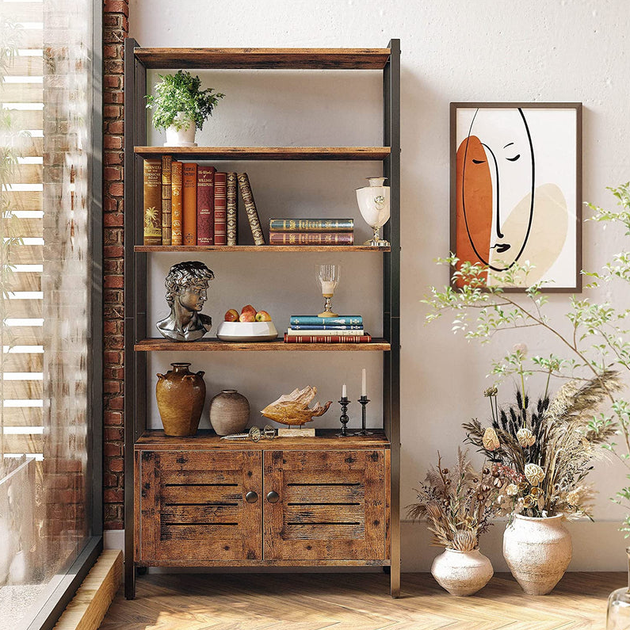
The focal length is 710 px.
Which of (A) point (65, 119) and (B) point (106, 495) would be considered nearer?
(A) point (65, 119)

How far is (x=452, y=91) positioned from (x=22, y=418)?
2.12 m

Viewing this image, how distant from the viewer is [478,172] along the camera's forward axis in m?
2.99

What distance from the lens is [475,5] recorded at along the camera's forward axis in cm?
299

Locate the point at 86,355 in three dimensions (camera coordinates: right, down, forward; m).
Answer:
(-0.90, 0.16, 2.80)

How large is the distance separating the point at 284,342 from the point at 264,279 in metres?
0.41

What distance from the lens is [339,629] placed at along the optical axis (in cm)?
245

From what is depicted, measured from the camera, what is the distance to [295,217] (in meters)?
3.01

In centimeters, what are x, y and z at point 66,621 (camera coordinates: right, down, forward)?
(-78, 96, 221)

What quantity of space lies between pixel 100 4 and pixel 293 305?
56.5 inches

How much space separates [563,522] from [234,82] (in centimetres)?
233

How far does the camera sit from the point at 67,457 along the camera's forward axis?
249 cm

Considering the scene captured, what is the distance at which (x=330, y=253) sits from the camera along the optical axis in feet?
9.94

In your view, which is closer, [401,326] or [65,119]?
[65,119]

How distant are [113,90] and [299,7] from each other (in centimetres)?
85

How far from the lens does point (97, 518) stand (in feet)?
9.51

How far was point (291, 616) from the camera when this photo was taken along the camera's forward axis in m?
2.56

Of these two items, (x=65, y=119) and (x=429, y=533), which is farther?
(x=429, y=533)

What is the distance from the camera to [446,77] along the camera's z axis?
2.99 m

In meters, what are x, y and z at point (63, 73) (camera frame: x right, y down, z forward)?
(-0.86, -0.82, 2.40)

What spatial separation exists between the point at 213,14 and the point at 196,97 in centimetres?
49
